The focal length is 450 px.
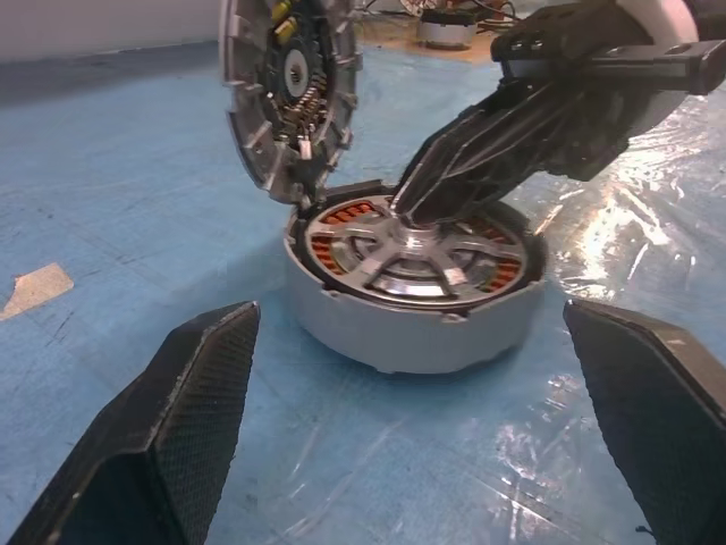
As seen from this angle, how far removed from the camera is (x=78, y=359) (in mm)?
152

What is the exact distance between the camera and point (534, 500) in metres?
0.12

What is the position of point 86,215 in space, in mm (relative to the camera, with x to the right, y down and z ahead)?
(-153, -34, 236)

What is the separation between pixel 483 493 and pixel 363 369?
0.178 feet

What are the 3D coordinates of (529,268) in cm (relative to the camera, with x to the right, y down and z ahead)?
(5.5, -0.3, 15.4)

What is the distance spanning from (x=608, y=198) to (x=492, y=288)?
0.18 metres

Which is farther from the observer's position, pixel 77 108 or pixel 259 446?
pixel 77 108

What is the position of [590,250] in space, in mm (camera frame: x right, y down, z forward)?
(112, -14, 226)

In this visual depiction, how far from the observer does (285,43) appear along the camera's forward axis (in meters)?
0.15

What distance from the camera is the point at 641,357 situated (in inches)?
2.88

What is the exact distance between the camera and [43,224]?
0.746 feet

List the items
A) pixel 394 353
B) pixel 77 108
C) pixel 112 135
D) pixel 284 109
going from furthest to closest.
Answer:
1. pixel 77 108
2. pixel 112 135
3. pixel 284 109
4. pixel 394 353

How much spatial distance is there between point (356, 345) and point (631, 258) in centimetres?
16.2

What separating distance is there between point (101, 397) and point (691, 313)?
0.23 meters

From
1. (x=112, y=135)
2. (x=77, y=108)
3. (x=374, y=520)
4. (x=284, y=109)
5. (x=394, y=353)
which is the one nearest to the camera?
(x=374, y=520)

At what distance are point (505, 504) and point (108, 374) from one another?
131 millimetres

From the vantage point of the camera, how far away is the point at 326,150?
19.0cm

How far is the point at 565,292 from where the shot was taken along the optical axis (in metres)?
0.20

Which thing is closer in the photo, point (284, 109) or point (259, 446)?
point (259, 446)

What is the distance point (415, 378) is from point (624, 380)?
0.08 m

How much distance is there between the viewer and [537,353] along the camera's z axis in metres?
0.17

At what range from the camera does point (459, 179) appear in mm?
155

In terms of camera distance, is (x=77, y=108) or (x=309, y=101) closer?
(x=309, y=101)
